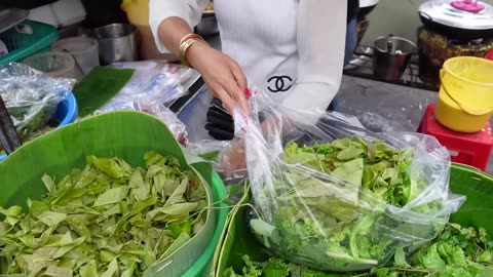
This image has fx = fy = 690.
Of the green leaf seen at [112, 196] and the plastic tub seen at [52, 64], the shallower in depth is the green leaf.
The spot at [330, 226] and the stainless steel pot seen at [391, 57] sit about 1.47 m from each other.
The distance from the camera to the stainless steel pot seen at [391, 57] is 2.42 m.
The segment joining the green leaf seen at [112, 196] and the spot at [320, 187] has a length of 0.37 m.
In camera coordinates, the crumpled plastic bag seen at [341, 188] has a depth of 1.07 m.
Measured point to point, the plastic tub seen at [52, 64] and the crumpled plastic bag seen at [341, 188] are 0.91 m apart.
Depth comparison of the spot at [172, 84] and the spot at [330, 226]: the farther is the spot at [172, 84].
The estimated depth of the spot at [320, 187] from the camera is 1.07 m.
